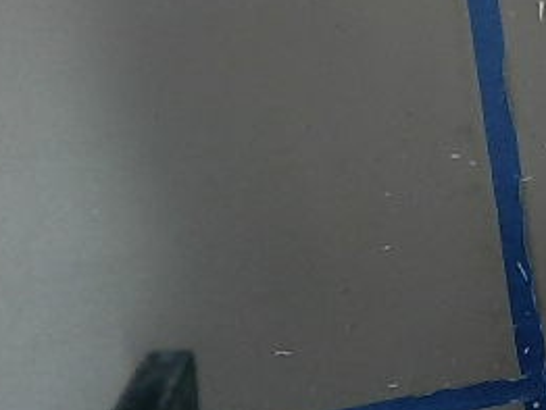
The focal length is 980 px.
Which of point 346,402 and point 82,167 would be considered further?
point 346,402

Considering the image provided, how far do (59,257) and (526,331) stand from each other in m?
0.15

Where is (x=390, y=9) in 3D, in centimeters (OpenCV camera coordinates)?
(3.5, -6.0, 29.2)

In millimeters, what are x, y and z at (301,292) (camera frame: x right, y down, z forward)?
(9, 28, 321)

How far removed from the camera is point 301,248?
31.6 centimetres

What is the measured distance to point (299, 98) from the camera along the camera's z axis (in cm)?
30.2

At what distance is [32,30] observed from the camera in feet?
0.98

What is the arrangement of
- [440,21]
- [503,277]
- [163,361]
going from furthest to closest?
[503,277] → [440,21] → [163,361]

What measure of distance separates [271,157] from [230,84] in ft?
0.09

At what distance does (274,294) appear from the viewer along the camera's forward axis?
1.053ft

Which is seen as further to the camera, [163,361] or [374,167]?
[374,167]

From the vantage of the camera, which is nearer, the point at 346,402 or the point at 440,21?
the point at 440,21

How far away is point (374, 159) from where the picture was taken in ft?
1.00

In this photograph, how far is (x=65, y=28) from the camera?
299 millimetres

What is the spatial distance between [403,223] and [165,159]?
0.08 m

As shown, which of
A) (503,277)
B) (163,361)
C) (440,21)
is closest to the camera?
(163,361)

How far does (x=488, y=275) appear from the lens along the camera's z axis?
0.32m

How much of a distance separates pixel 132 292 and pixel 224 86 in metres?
0.07

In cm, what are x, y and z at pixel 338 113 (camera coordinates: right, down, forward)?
(2.0, -2.8, 30.3)

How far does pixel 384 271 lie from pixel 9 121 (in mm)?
124

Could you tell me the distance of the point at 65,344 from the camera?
32.9 cm

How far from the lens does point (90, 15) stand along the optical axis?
29.7cm

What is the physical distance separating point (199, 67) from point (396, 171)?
0.227 ft
